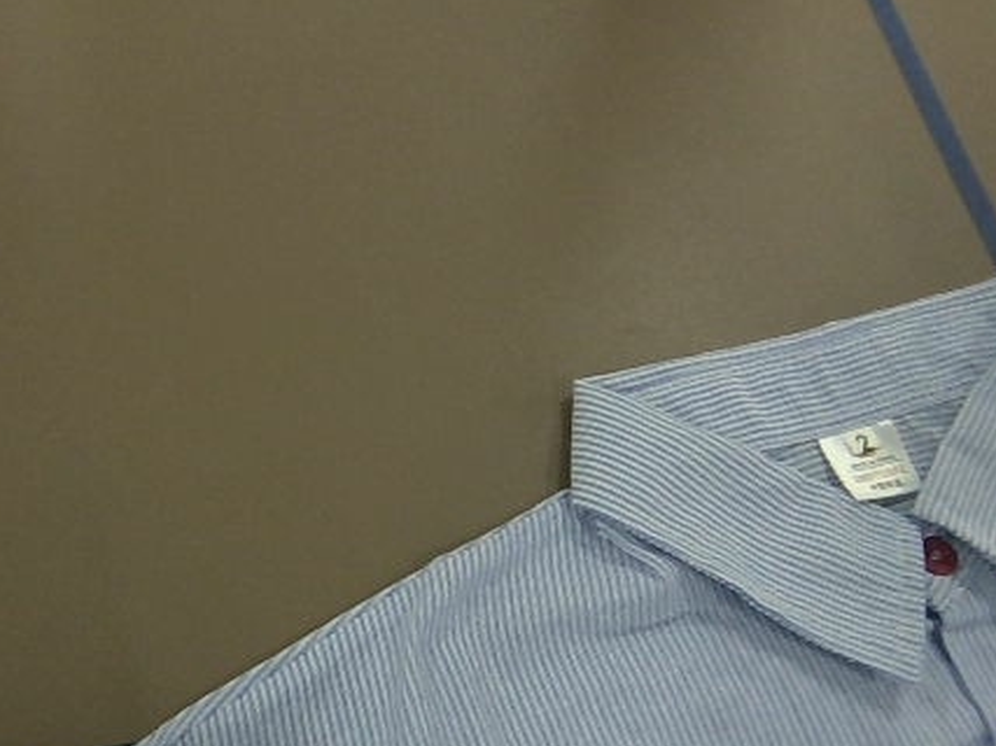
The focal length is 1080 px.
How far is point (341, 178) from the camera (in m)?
0.370
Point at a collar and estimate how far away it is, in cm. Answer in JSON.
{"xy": [665, 460], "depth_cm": 33.3}
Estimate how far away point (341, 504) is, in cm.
32.5
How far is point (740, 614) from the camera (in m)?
0.315
